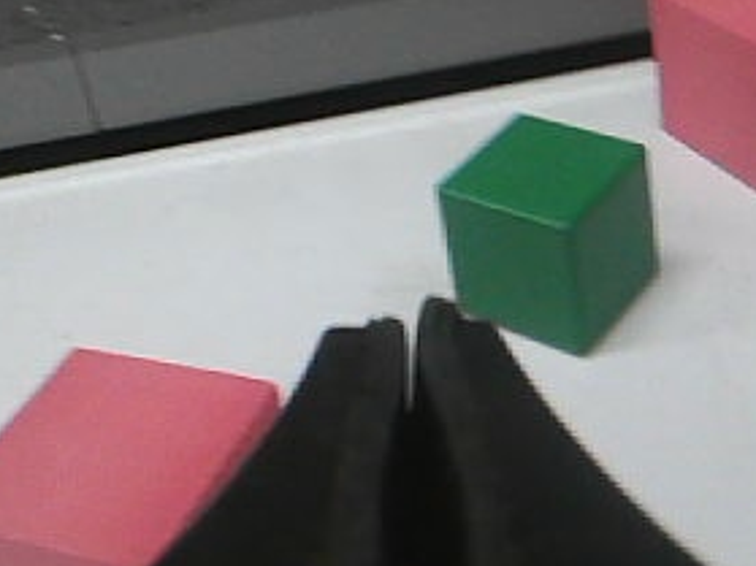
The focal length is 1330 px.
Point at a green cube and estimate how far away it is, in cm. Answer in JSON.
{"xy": [546, 209], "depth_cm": 38.6}
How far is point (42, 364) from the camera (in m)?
0.438
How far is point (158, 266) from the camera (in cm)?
47.6
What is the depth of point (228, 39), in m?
0.535
